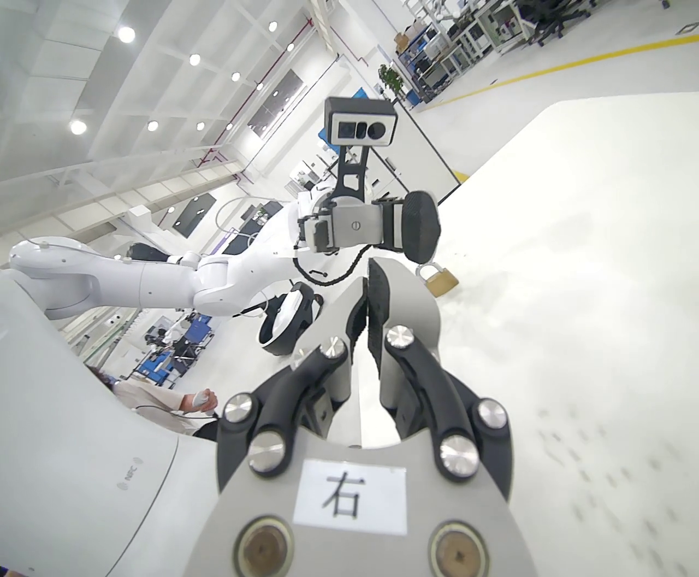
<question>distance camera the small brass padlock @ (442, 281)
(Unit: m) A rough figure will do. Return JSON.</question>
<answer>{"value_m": 0.39}</answer>
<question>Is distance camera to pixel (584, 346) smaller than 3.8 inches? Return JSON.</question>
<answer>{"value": false}</answer>
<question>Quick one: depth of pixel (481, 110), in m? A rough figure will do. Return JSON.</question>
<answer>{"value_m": 3.21}</answer>
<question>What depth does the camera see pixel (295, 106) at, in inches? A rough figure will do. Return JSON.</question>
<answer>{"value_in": 222}</answer>
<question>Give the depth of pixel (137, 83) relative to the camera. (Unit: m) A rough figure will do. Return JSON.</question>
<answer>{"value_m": 3.21}</answer>
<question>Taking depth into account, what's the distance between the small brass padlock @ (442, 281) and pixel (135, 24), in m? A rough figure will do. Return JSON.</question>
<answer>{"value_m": 4.34}</answer>
